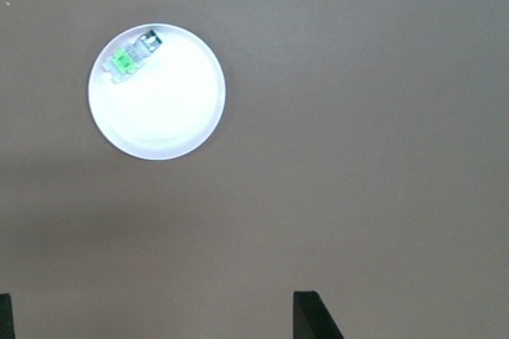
Measured across, the pink plate located at [171, 108] comes to 0.187 meters.
Looking through the camera, the pink plate located at [171, 108] is about 0.664 meters away.
